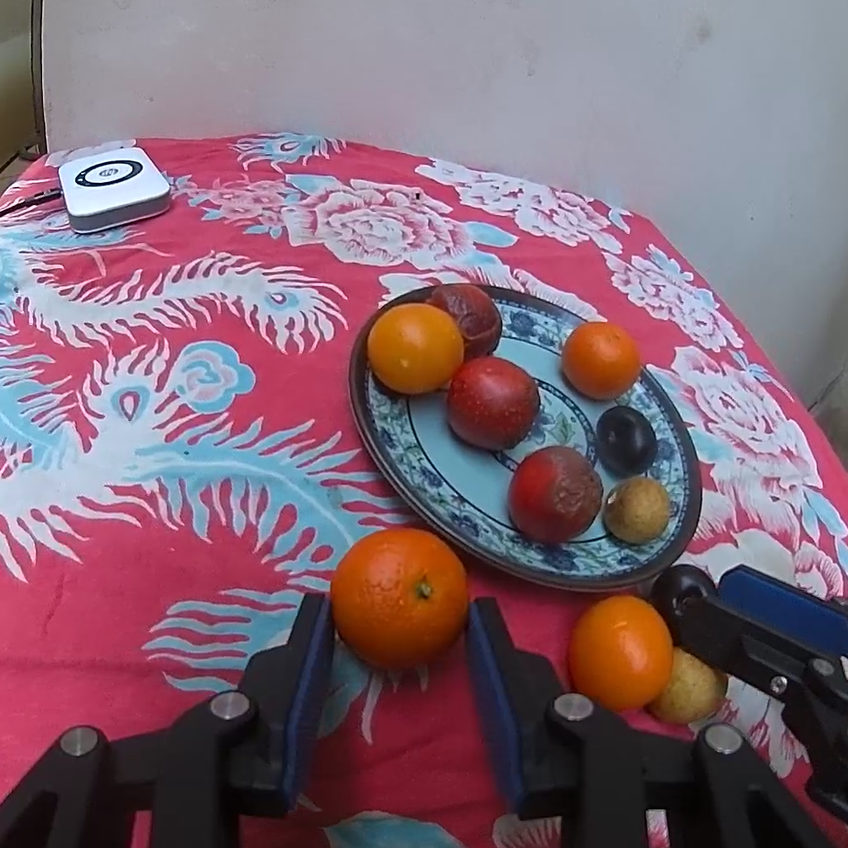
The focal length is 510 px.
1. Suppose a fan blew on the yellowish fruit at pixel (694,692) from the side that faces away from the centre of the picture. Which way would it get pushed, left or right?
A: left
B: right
A
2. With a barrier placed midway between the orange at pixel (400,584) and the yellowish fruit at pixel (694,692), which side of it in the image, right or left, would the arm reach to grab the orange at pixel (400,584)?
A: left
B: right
A
